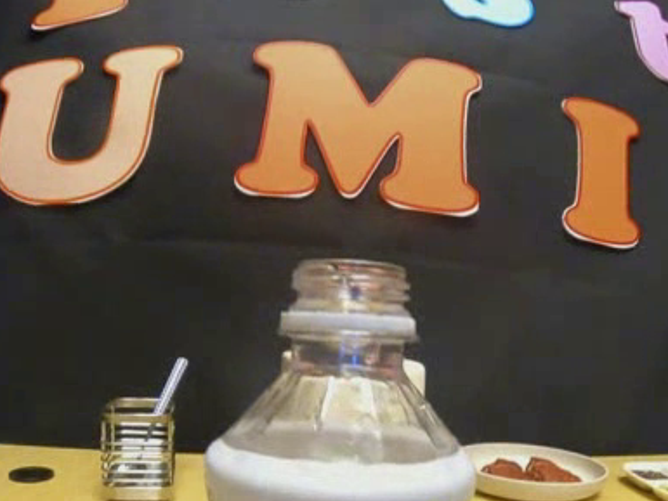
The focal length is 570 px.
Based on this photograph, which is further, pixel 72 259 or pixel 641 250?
pixel 641 250

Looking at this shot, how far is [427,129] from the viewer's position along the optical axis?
0.839 m

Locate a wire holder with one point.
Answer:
[139,446]

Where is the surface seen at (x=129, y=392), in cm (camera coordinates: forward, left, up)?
(70.4, 27.5, -20.5)

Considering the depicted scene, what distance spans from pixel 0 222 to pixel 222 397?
446mm

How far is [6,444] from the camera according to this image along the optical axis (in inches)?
26.23

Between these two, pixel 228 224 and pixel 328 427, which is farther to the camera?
pixel 228 224

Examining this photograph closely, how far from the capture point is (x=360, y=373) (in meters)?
0.113

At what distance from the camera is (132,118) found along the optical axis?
792 millimetres

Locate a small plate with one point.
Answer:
[537, 472]

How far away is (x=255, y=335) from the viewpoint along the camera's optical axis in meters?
0.739

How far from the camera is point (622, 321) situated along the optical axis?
83.7 centimetres

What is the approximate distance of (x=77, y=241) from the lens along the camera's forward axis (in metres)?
0.743

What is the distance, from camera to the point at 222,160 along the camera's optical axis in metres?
0.786

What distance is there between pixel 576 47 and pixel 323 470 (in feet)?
3.694

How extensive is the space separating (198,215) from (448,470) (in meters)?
0.704

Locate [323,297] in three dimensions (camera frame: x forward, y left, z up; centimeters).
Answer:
(12.0, 0.2, -1.1)

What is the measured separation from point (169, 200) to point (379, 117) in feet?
1.073

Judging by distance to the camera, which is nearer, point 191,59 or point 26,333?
point 26,333
